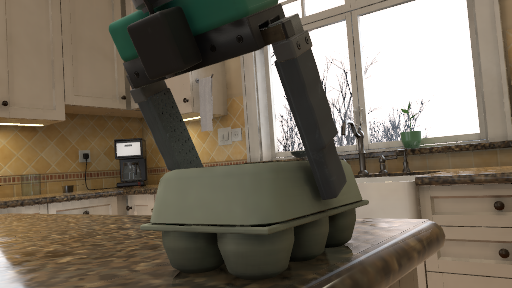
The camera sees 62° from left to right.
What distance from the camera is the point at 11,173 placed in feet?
8.623

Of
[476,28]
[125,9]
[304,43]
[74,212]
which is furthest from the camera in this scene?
[125,9]

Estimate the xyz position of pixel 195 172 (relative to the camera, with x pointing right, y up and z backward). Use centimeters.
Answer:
(-3.9, -1.8, -27.6)

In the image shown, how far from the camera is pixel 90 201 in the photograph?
7.837ft

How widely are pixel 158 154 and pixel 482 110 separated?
2246 millimetres

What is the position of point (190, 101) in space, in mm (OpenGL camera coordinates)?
(-402, 261, -2631)

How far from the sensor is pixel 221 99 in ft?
9.356

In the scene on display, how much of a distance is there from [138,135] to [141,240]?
306.7 centimetres

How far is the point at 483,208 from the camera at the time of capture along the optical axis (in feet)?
4.634

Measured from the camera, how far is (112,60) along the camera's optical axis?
9.589 feet

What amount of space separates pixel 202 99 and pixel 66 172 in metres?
1.091

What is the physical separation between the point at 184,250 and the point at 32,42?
103.82 inches

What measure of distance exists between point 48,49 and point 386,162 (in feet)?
6.762

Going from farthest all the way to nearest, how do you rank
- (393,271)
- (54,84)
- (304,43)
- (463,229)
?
(54,84) > (463,229) > (393,271) > (304,43)

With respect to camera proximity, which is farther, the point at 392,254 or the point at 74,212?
the point at 74,212

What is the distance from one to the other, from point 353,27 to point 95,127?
192.2 cm

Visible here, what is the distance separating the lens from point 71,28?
2.704 m

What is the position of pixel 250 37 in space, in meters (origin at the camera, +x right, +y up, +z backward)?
(-0.003, 0.061, -0.247)

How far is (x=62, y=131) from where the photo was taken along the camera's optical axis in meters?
2.911

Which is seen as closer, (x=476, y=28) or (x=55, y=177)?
(x=476, y=28)

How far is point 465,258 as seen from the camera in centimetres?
144.4

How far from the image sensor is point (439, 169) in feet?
6.782

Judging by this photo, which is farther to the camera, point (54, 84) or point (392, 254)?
point (54, 84)
